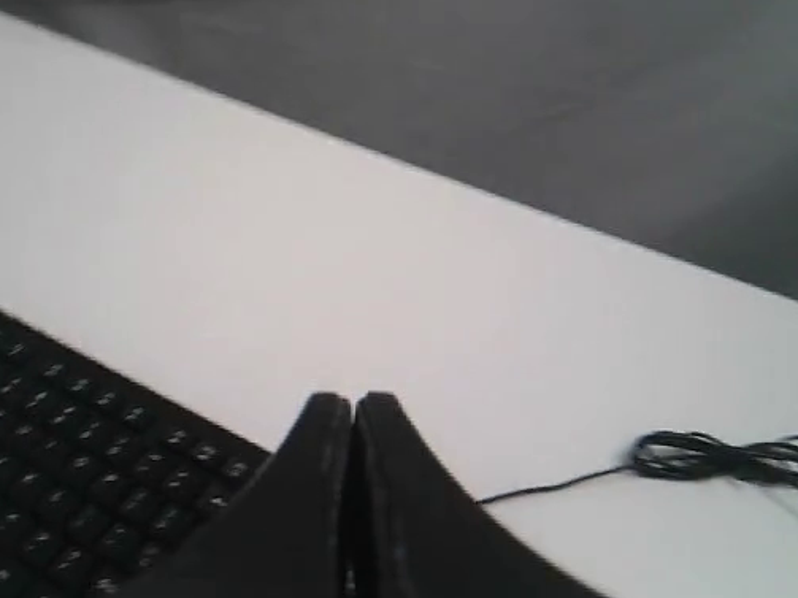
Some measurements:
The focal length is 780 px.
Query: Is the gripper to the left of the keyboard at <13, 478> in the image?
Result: No.
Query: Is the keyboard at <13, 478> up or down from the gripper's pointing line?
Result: Down.
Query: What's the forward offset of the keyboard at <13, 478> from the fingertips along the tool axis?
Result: About 22.5 centimetres.
